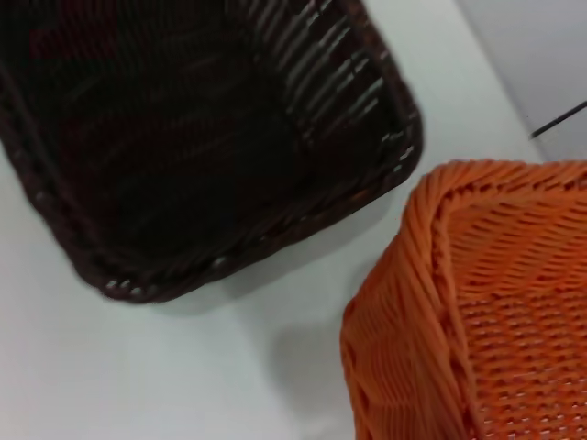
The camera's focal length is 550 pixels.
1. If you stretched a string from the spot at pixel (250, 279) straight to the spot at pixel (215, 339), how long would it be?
About 44 mm, straight-line.
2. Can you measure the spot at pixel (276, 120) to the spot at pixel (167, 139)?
79 mm or so.
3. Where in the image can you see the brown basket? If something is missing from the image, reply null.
(184, 137)
